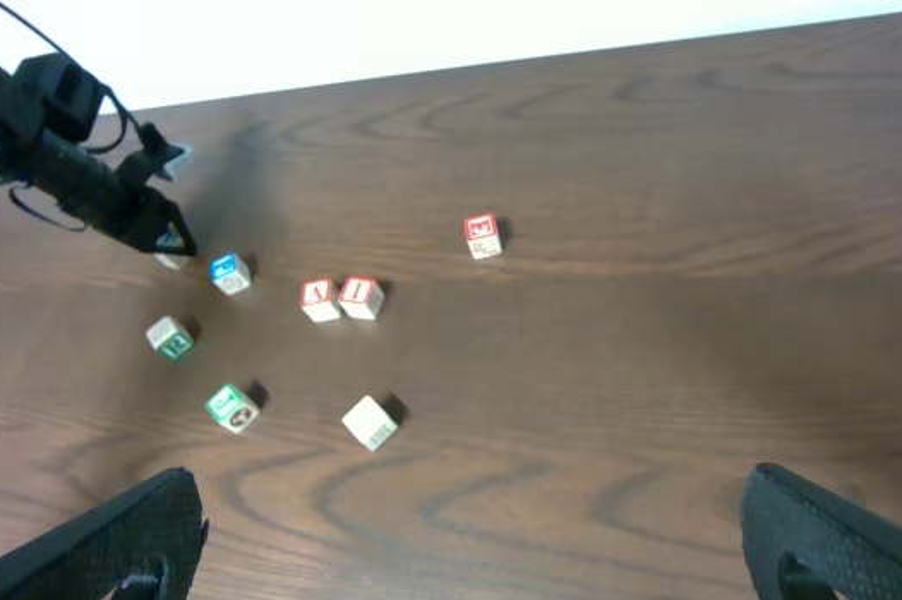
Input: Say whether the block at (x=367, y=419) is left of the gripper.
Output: yes
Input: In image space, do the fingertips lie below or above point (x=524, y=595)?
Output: above
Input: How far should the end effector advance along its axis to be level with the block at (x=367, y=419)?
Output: 31.9 cm
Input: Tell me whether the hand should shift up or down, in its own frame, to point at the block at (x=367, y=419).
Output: down
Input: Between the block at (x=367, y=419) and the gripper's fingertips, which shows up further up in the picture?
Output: the block at (x=367, y=419)
